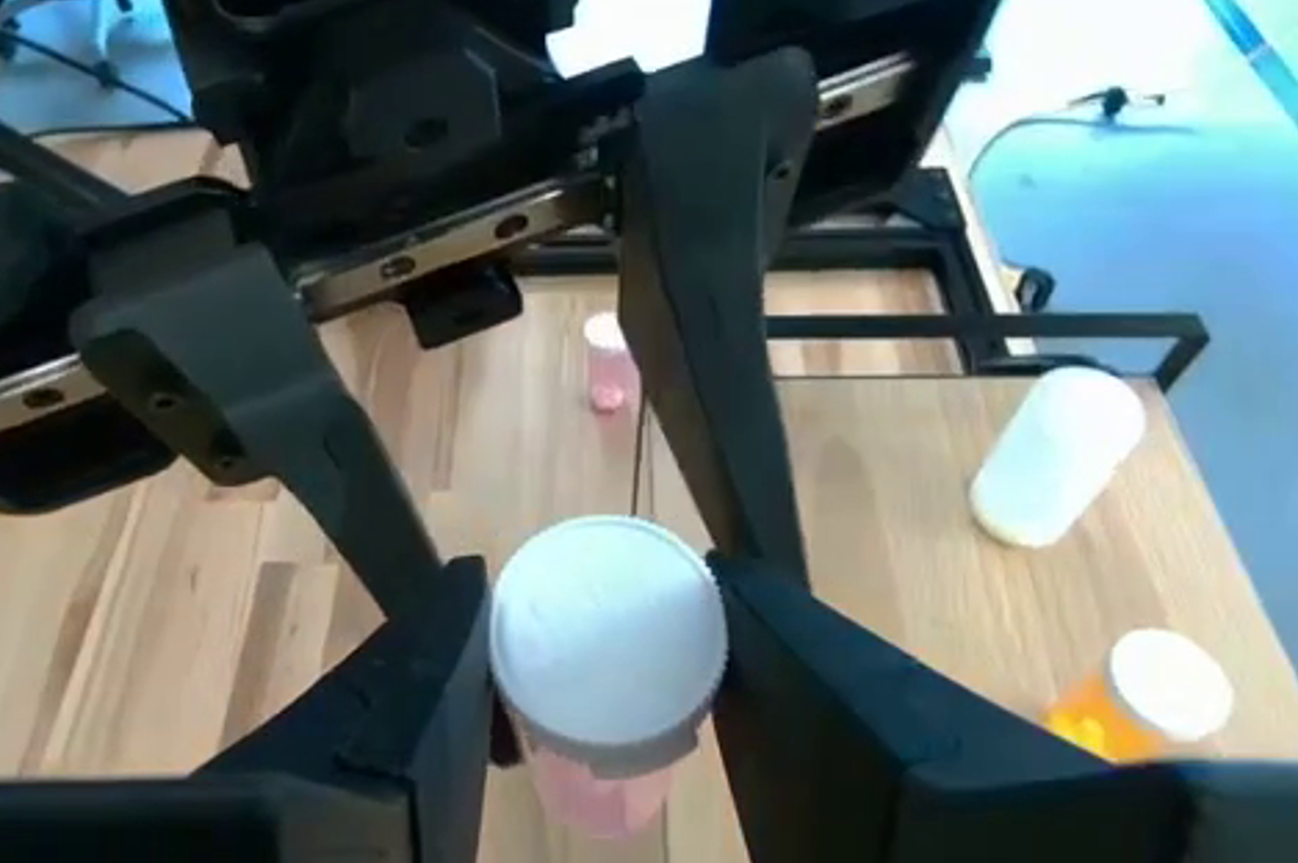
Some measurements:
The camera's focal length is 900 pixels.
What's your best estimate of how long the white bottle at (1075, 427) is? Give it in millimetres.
63 mm
